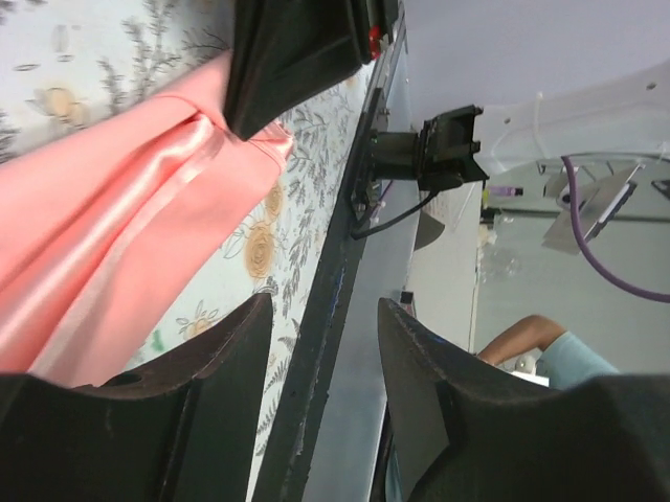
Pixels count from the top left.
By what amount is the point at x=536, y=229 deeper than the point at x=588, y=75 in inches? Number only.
86.5
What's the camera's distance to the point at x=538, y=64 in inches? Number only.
26.4
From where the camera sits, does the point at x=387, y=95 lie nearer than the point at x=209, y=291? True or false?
False
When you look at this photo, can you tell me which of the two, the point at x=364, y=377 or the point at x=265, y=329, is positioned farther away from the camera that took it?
point at x=364, y=377
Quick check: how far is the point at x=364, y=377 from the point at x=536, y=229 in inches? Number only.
104.4
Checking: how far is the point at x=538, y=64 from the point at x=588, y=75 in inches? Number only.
3.2
